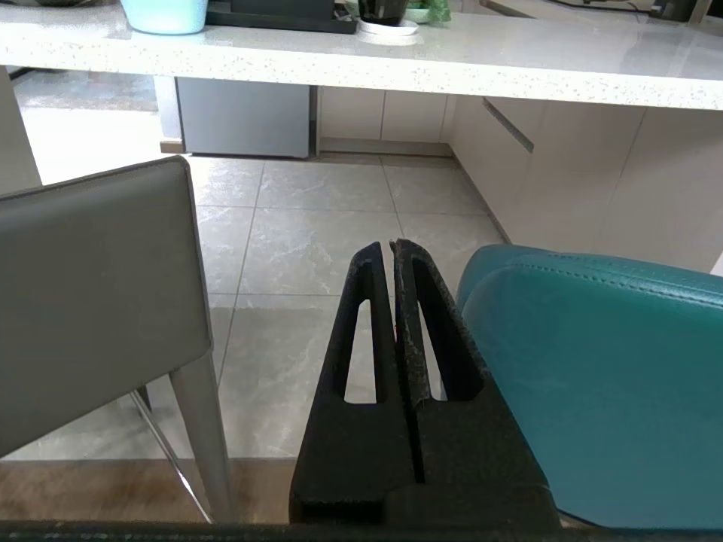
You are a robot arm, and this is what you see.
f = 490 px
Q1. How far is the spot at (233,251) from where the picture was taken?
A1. 172.5 cm

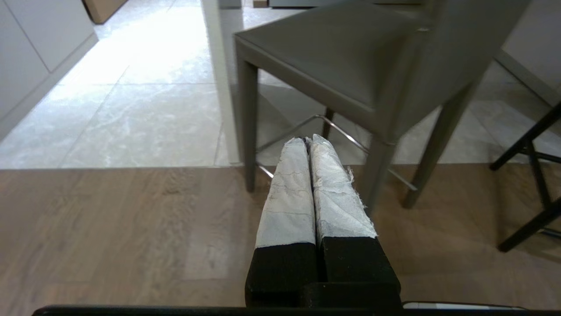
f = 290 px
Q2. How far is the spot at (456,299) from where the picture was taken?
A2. 78.6 cm

